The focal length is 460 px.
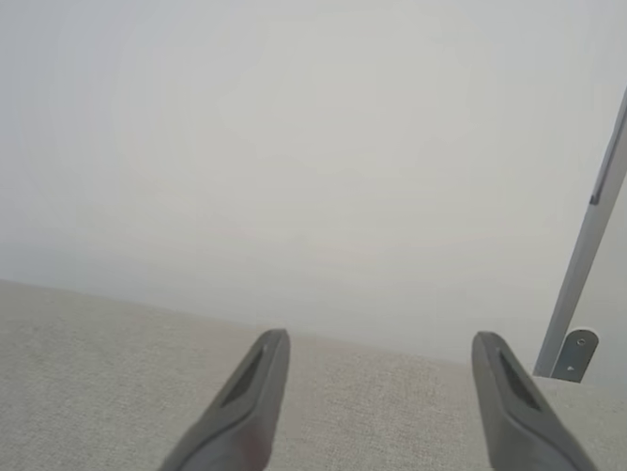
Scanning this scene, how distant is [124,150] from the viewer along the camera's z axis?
25.13 inches

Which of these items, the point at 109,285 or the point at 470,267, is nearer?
the point at 470,267

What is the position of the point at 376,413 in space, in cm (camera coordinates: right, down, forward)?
(4.9, 13.9, 34.7)

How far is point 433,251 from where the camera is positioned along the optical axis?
544mm

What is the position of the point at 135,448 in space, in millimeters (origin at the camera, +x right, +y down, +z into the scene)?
(-127, 152, 329)

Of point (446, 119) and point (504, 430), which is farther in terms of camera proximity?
point (446, 119)

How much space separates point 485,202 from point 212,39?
0.337 metres

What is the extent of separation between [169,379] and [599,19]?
1.588 feet

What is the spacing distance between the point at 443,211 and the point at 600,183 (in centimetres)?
16.4

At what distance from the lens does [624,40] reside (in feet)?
1.287

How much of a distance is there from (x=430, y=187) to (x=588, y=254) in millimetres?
192

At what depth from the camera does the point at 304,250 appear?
0.608 meters

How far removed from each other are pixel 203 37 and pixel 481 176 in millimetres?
329

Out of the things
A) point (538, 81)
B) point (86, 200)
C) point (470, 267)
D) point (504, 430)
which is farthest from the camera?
point (86, 200)

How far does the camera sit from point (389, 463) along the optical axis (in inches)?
11.78

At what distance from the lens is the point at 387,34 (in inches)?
18.30

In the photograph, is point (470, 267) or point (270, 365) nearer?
point (270, 365)

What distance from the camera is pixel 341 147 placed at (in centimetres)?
53.1

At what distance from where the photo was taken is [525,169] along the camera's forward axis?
1.531 ft

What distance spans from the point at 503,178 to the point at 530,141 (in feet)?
0.147

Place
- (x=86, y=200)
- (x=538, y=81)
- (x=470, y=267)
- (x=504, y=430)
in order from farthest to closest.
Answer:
(x=86, y=200), (x=470, y=267), (x=538, y=81), (x=504, y=430)

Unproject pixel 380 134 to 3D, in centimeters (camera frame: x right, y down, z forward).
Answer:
(7.3, -10.7, 50.8)

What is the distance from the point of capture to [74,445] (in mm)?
339
